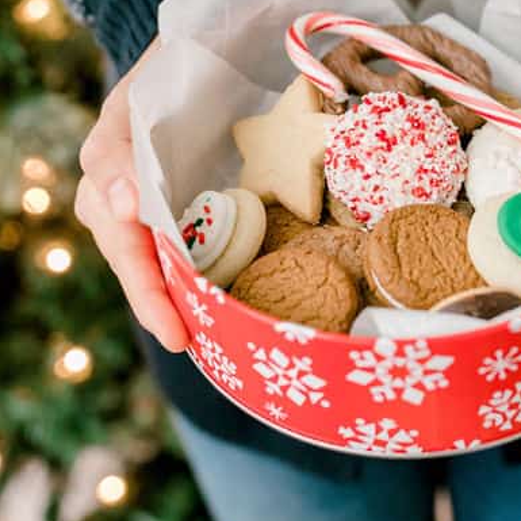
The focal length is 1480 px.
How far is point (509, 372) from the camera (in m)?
0.48
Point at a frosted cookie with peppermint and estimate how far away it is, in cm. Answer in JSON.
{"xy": [393, 156], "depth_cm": 55.0}
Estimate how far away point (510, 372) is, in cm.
48.5
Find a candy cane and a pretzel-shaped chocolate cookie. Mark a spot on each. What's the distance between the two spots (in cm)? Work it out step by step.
Candy cane: pixel (424, 75), depth ≈ 56.9 cm
Pretzel-shaped chocolate cookie: pixel (402, 80), depth ≈ 58.6 cm
Gap across the image ≈ 0.9 cm
Depth gap = 58.6 - 56.9 = 1.7 cm
Total distance = sqrt(gap across the image^2 + depth gap^2) = sqrt(0.9^2 + 1.7^2) = 1.9 cm
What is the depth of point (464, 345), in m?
0.47
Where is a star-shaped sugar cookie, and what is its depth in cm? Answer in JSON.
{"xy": [287, 150], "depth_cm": 55.8}
